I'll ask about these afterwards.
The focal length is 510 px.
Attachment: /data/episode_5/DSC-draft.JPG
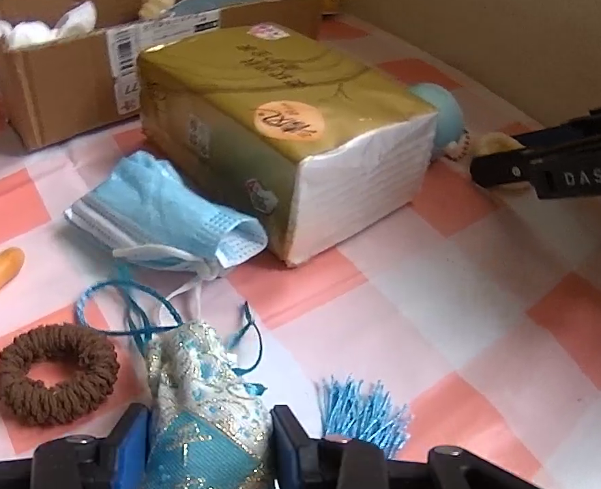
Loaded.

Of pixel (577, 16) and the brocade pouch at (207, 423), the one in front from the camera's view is the brocade pouch at (207, 423).
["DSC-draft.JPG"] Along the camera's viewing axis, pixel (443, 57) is 43.5 cm out.
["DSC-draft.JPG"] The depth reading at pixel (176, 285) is 21.0 cm.
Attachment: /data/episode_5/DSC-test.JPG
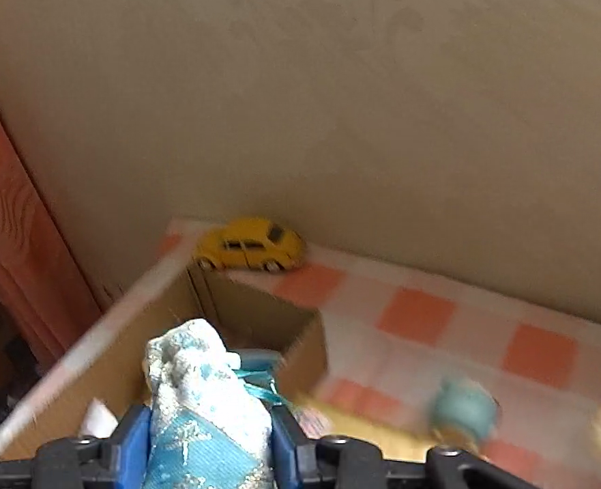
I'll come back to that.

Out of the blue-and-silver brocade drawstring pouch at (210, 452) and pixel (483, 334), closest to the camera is the blue-and-silver brocade drawstring pouch at (210, 452).
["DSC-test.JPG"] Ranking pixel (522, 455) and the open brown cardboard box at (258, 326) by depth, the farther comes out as the open brown cardboard box at (258, 326).
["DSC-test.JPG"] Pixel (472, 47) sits 32.2 cm from the camera.
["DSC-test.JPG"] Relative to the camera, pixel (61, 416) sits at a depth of 32.4 cm.
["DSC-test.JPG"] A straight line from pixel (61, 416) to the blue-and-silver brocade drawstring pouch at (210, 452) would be 26.5 cm long.
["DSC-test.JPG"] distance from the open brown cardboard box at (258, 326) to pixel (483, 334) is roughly 18.5 cm
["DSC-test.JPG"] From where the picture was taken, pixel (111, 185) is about 67.0 cm away.
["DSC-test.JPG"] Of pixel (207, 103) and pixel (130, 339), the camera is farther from pixel (207, 103).
